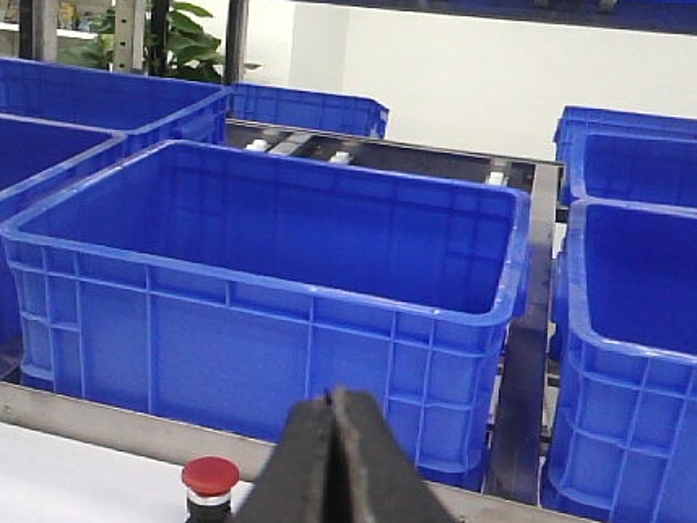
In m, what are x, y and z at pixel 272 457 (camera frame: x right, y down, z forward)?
(-0.009, 0.023, 0.095)

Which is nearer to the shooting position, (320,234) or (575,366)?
(575,366)

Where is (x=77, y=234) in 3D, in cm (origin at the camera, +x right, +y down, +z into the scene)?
(-26.4, -2.6, 76.9)

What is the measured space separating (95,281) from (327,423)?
1.923ft

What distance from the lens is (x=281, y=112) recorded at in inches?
94.36

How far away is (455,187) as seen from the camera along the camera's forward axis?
0.867m

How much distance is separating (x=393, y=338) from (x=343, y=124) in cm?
179.0

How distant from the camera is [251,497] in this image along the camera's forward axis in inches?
3.40

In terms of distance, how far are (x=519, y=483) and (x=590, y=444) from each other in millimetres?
74

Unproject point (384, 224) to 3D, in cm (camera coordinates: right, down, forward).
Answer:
(4.0, -4.1, 89.9)

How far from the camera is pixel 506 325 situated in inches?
23.22

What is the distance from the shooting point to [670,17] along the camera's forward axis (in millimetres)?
2266

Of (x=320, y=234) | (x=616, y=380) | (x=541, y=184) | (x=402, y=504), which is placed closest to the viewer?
(x=402, y=504)

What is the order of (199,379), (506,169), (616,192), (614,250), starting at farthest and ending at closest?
(506,169) → (616,192) → (614,250) → (199,379)

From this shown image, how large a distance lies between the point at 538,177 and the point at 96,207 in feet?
2.836

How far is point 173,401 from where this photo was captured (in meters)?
0.686

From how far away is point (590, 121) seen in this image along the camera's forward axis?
1854 millimetres

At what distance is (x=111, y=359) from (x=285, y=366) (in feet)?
0.522

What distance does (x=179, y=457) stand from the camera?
0.684 meters

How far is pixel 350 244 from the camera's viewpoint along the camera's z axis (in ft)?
3.003

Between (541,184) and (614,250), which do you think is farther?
(541,184)

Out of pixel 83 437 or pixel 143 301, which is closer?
pixel 143 301

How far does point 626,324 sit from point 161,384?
49.5cm
